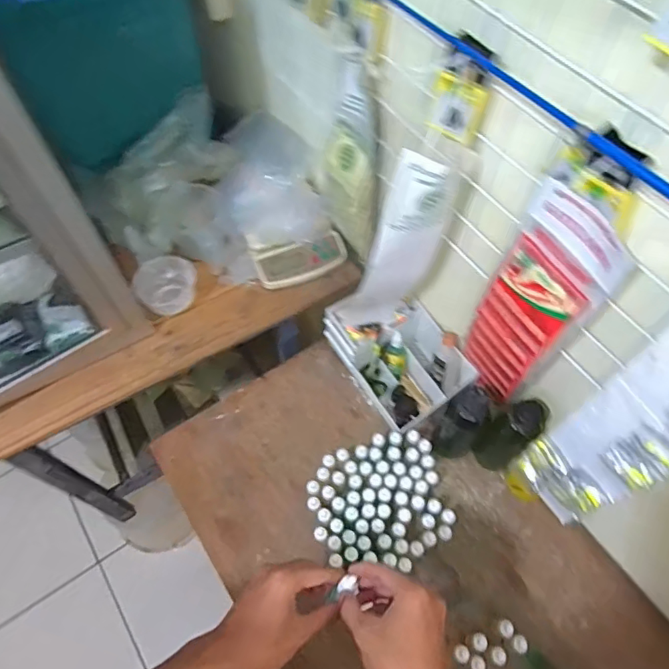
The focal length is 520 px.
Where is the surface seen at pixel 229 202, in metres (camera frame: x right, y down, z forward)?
(-0.184, -0.232, 0.912)

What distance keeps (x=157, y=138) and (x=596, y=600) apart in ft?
3.296

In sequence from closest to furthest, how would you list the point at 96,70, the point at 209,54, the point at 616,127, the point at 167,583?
the point at 616,127
the point at 96,70
the point at 209,54
the point at 167,583

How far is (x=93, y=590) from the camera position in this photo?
1.392m

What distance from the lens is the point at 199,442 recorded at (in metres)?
0.847

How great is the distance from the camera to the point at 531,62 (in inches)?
18.16

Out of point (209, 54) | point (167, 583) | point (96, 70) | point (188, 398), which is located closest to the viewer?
point (96, 70)

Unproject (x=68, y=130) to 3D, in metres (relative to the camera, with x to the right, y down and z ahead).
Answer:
(-0.440, -0.337, 0.859)

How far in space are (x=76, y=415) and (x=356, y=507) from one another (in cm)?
45.7

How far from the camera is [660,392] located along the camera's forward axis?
1.563 ft

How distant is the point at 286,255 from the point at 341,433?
1.043ft

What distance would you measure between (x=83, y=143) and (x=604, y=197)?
0.822m

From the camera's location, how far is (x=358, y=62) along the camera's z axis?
64.1 cm

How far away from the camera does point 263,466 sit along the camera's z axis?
2.753 ft

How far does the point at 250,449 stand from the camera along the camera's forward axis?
2.784ft

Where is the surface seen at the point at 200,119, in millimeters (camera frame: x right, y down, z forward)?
(-231, -370, 895)

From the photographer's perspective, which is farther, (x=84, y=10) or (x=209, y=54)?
(x=209, y=54)

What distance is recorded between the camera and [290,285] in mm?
896

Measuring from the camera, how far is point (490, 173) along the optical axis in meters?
0.589

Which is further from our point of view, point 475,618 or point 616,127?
point 475,618

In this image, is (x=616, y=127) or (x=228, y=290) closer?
(x=616, y=127)

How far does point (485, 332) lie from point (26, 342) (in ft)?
2.167

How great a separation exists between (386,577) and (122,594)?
118.3 cm
